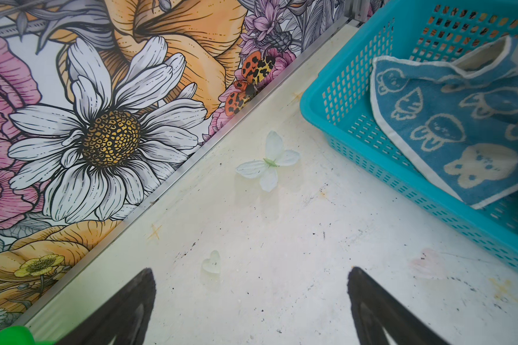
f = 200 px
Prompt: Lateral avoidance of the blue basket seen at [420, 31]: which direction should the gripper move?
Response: Left

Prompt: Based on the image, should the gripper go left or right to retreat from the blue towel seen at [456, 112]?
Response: Left

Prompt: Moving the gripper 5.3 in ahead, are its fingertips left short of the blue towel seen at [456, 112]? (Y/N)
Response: Y

